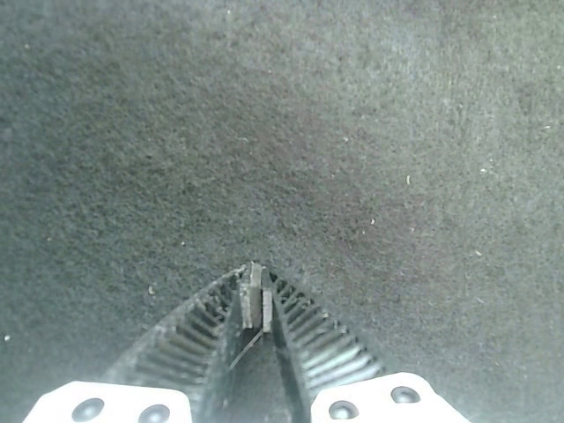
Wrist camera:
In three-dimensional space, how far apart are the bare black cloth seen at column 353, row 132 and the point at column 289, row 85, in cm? 2.8cm
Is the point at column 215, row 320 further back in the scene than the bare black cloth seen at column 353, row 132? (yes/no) no
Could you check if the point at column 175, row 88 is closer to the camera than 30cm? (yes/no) yes
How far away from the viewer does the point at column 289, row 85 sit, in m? 0.138m
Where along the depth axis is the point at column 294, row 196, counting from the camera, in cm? 13.9cm
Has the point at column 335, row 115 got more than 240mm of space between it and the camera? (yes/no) no
